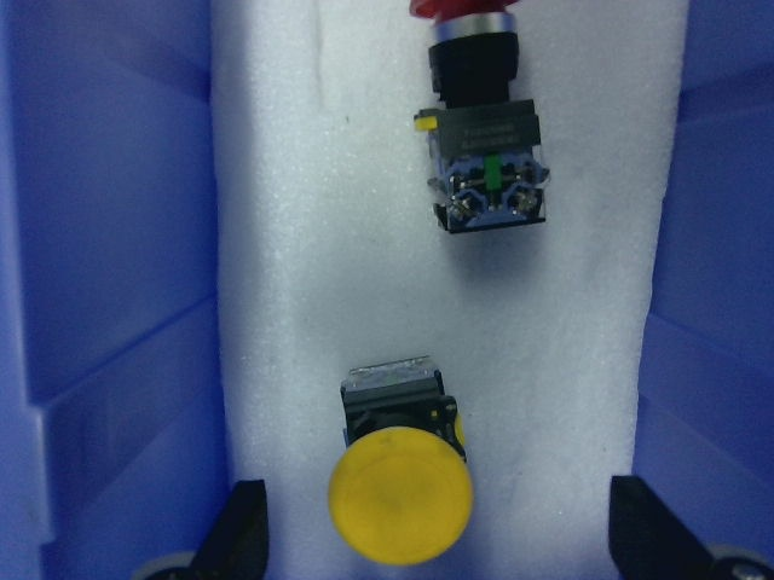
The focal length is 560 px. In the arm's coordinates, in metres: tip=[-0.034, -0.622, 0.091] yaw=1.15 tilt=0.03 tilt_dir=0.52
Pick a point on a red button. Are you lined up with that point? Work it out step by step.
Red button: pixel (484, 157)
Going straight down, the gripper lands at: (433, 493)
Offset right in the picture ≈ 0.019 m
Offset up in the picture ≈ 0.096 m
Picture right, in the arm's axes = (cos(yaw), sin(yaw)) = (cos(1.15), sin(1.15)) = (0.408, 0.913)
Picture up, in the arm's axes = (-sin(yaw), cos(yaw)) = (-0.913, 0.408)
Move = offset right * picture right + offset up * picture up = 0.019 * (0.408, 0.913) + 0.096 * (-0.913, 0.408) = (-0.080, 0.057) m
Target = tip + move = (-0.034, -0.622) + (-0.080, 0.057) = (-0.114, -0.565) m
Length of the move = sqrt((-0.080)^2 + 0.057^2) = 0.098 m
Lined up (within 0.02 m)? 0.098 >= 0.02, so no
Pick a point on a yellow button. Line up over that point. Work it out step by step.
Yellow button: pixel (399, 503)
Going straight down, the gripper lands at: (433, 493)
Offset right in the picture ≈ -0.011 m
Offset up in the picture ≈ 0.004 m
Picture right, in the arm's axes = (cos(yaw), sin(yaw)) = (cos(1.15), sin(1.15)) = (0.408, 0.913)
Picture up, in the arm's axes = (-sin(yaw), cos(yaw)) = (-0.913, 0.408)
Move = offset right * picture right + offset up * picture up = -0.011 * (0.408, 0.913) + 0.004 * (-0.913, 0.408) = (-0.008, -0.008) m
Target = tip + move = (-0.034, -0.622) + (-0.008, -0.008) = (-0.042, -0.630) m
Length of the move = sqrt((-0.008)^2 + (-0.008)^2) = 0.011 m
Lined up before moving (within 0.02 m)? 0.011 < 0.02, so yes
